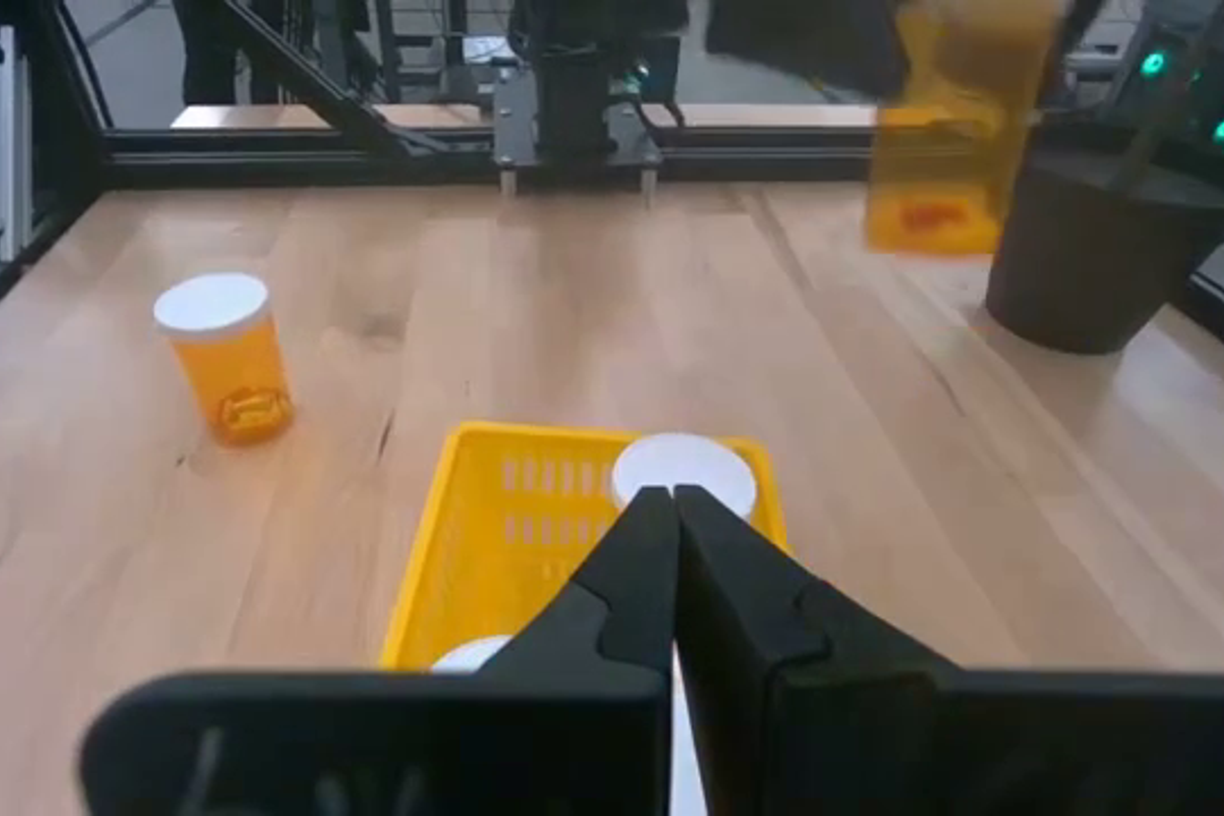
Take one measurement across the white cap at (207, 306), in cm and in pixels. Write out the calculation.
Actual size ≈ 4.4 cm
Edges: (155, 306), (266, 306)
Size in the image = 266 - 155 = 111 px
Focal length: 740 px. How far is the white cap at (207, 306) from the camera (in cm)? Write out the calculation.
Depth = focal length * actual size / size in the image = 740 * 4.4 / 111 = 29.3 cm
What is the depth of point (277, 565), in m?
0.280
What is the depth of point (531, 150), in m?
0.556
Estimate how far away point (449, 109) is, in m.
0.651
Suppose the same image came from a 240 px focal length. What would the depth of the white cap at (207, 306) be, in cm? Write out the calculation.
Depth = focal length * actual size / size in the image = 240 * 4.4 / 111 = 9.5 cm
